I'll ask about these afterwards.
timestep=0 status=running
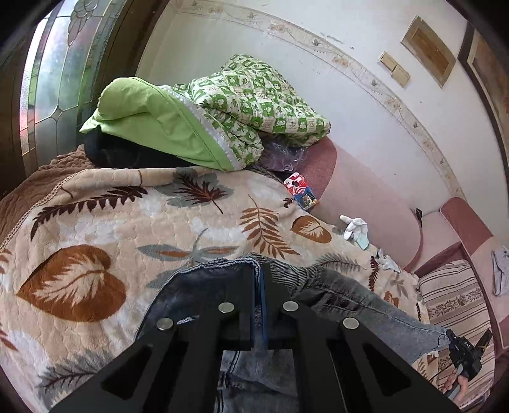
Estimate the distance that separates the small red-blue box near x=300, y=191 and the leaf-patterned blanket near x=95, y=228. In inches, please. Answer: 21 inches
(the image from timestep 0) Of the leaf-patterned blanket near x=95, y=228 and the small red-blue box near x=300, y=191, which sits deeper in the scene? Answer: The small red-blue box
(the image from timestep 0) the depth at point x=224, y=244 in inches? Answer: 13 inches
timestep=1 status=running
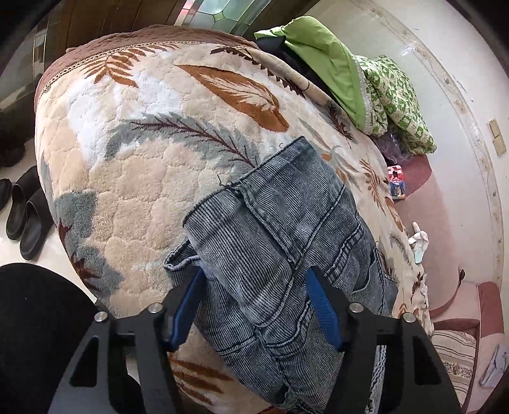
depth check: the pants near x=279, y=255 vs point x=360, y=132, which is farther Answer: Point x=360, y=132
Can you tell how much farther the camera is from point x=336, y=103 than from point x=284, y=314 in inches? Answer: 12 inches
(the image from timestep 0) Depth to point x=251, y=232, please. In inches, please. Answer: 15 inches
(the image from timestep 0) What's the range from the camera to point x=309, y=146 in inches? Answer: 25 inches
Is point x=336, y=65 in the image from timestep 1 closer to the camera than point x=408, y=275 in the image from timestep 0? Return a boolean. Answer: True
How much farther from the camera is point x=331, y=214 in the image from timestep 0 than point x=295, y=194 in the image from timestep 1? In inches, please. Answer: 19 inches
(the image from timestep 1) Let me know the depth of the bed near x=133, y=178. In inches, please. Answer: 5 inches
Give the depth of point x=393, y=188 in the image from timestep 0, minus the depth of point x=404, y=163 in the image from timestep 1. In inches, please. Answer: 11 inches
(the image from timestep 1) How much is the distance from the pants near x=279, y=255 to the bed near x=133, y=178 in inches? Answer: 4 inches
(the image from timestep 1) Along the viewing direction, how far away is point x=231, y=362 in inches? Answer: 4 inches
